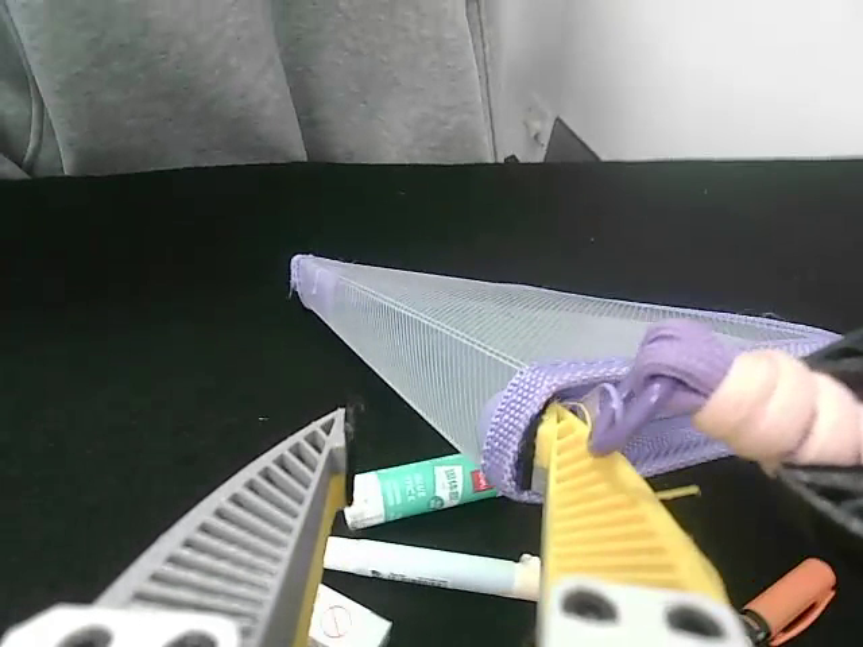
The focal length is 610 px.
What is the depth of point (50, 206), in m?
0.408
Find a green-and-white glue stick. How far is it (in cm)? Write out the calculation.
Position in the image: (426, 485)
Edge pixels: (411, 464), (422, 513)
Size in pixels = sqrt((422 - 411)^2 + (513 - 464)^2) = 50 px
True size: about 2.0 cm
Distance from the camera = focal length * true size / size in pixels = 610 * 2.0 / 50 = 24.4 cm
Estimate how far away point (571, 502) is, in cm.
9.9
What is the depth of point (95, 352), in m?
0.311
